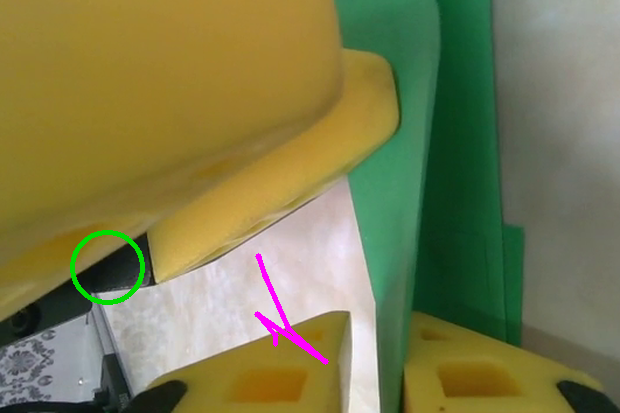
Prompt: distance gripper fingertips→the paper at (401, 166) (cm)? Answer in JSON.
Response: {"estimate_cm": 3.5}

